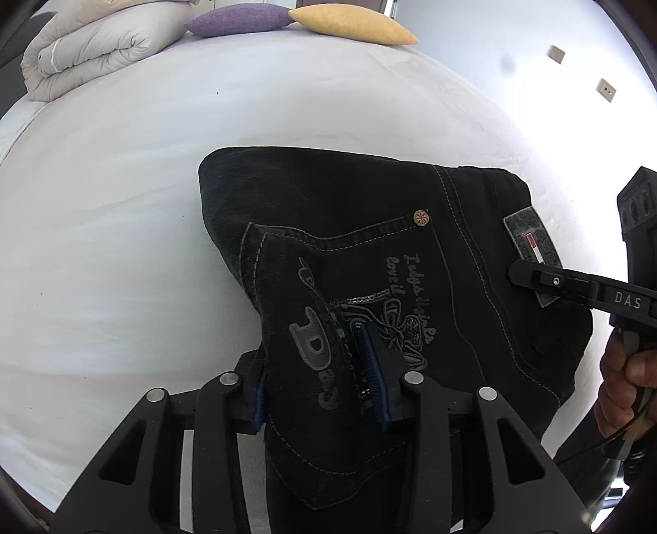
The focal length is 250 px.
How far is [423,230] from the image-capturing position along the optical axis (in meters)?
0.16

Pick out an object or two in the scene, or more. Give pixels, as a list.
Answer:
- yellow pillow (353, 24)
- purple pillow (242, 19)
- white bed (123, 206)
- rolled cream duvet (86, 45)

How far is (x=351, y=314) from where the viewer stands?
0.417ft

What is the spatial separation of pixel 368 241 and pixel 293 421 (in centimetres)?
10.8

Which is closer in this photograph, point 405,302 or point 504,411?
point 504,411

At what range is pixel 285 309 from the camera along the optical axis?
0.307 feet

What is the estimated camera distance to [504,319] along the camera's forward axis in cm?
14.7

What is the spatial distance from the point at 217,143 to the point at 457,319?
0.25 meters

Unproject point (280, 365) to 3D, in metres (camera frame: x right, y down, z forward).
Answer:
(-0.015, 0.033, 0.082)

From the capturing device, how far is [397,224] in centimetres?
16.1

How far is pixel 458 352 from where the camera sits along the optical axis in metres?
0.13

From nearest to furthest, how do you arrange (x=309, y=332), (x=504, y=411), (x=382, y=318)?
(x=504, y=411), (x=309, y=332), (x=382, y=318)

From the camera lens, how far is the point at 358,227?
15.4 centimetres

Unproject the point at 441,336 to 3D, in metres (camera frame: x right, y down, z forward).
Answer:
(0.067, 0.039, 0.134)

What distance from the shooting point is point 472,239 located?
0.17 metres

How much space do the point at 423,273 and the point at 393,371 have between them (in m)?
0.09

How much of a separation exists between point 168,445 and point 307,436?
4.6 centimetres

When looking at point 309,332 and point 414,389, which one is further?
point 309,332
